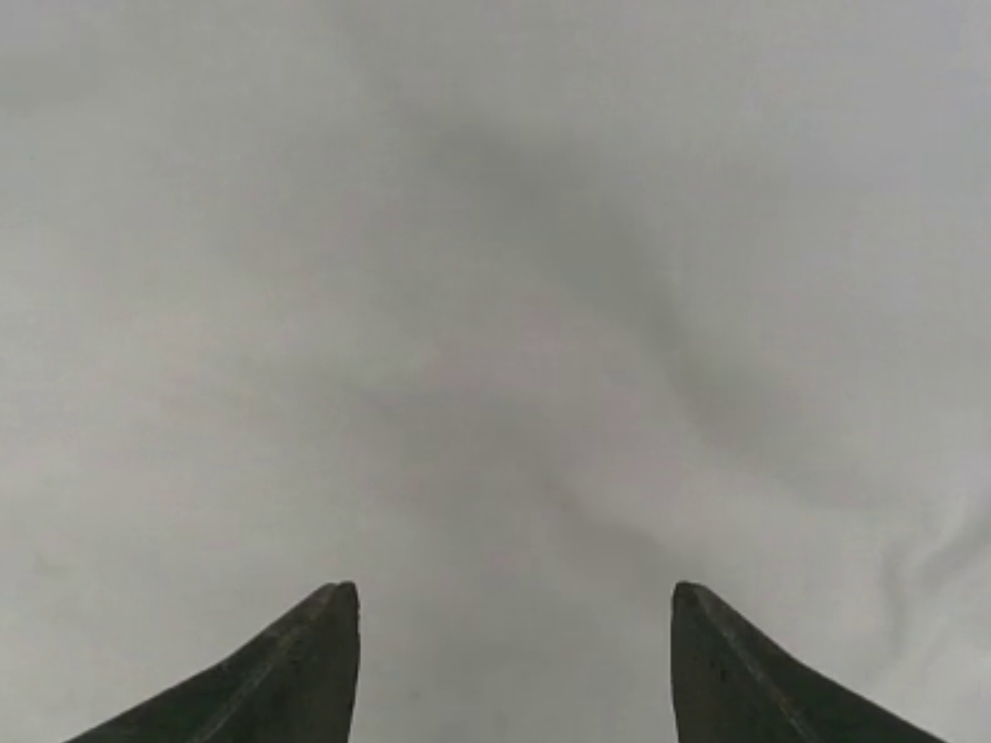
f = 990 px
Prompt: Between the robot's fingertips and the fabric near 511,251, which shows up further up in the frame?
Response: the fabric near 511,251

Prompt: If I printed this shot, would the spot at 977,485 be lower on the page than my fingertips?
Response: no

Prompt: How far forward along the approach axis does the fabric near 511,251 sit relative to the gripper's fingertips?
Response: 8.2 centimetres

